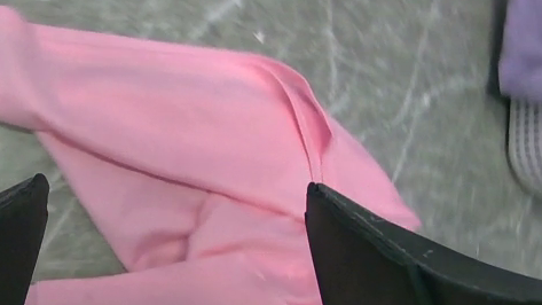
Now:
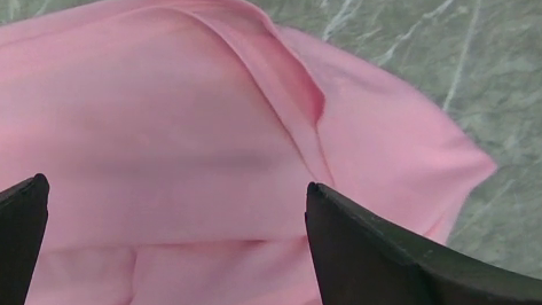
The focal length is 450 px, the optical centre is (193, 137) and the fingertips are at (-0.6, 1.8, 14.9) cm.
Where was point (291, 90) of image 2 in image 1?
[312, 132]
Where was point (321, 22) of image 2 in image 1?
[327, 105]
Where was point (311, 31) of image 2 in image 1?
[323, 107]
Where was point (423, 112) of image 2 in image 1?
[381, 178]
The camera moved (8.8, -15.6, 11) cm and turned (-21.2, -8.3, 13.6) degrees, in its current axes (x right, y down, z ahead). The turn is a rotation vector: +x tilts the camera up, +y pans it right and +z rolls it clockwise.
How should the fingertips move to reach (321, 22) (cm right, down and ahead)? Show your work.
Same point in image 1: (327, 105)
Lens distortion: small
Without the rotation = (327, 105) rotated by (21.2, 8.3, -13.6) degrees = (388, -129)
Parallax in y = -129 - 22 = -151 px
Pixels from centre = -129 - 137 = -266 px
Depth = (focal length * move down - pixels from centre * move ahead) / parallax = (450 * (-15.6) - (-266) * 11) / (-151) = (-7020 - (-2926)) / (-151) = -4094 / (-151) = 27.1 cm
Right of the camera = (x - centre x) * depth / focal length = (321 - 193) * 27.1 / 450 = 7.7 cm
Down from the camera = (y - centre y) * depth / focal length = (22 - 137) * 27.1 / 450 = -6.9 cm
From the fingertips = (right, down, depth) - fingertips = (7.7, -6.9, 27.1) - (-0.6, 1.8, 14.9) = (8.3, -8.7, 12.2) cm
Between the fingers? no
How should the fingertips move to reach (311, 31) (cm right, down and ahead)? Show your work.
Same point in image 1: (323, 107)
Lens distortion: small
Without the rotation = (323, 107) rotated by (21.2, 8.3, -13.6) degrees = (383, -125)
Parallax in y = -125 - 31 = -156 px
Pixels from centre = -125 - 137 = -262 px
Depth = (focal length * move down - pixels from centre * move ahead) / parallax = (450 * (-15.6) - (-262) * 11) / (-156) = (-7020 - (-2882)) / (-156) = -4138 / (-156) = 26.5 cm
Right of the camera = (x - centre x) * depth / focal length = (311 - 193) * 26.5 / 450 = 6.9 cm
Down from the camera = (y - centre y) * depth / focal length = (31 - 137) * 26.5 / 450 = -6.2 cm
From the fingertips = (right, down, depth) - fingertips = (6.9, -6.2, 26.5) - (-0.6, 1.8, 14.9) = (7.5, -8.0, 11.6) cm
Between the fingers? no
